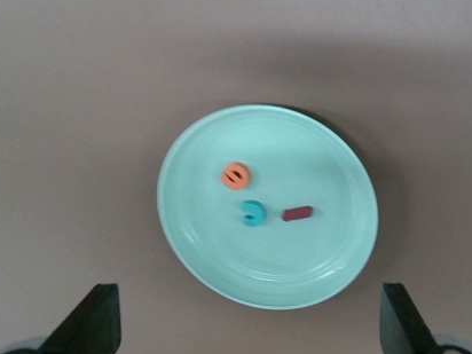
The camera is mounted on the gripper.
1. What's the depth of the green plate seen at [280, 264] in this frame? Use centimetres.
approximately 42.4 centimetres
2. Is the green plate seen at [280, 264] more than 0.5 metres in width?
no
